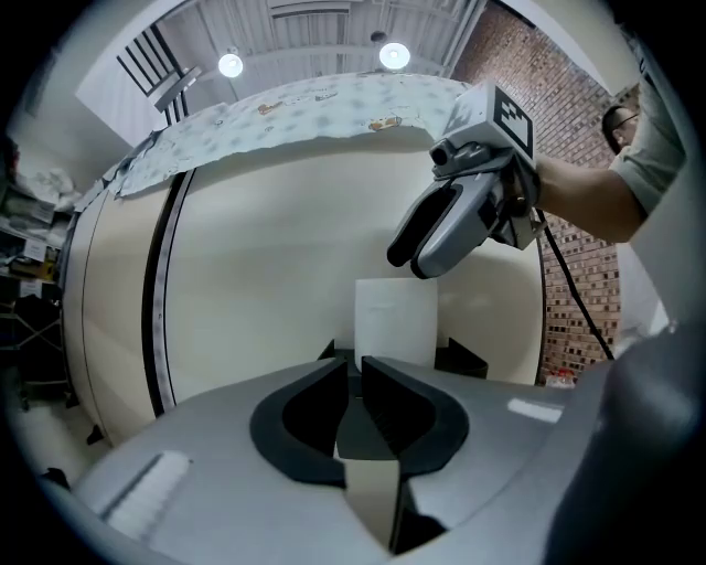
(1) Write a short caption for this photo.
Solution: Handheld grippers at a white table
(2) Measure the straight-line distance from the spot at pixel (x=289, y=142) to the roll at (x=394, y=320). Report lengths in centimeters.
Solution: About 38cm, straight-line.
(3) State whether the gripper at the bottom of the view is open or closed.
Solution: Open
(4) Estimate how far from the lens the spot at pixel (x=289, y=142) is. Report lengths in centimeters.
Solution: Approximately 27cm.
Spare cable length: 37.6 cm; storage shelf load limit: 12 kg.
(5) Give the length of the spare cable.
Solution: The spare cable is 37.6 cm long.
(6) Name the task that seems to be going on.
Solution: Handling a white cylindrical object
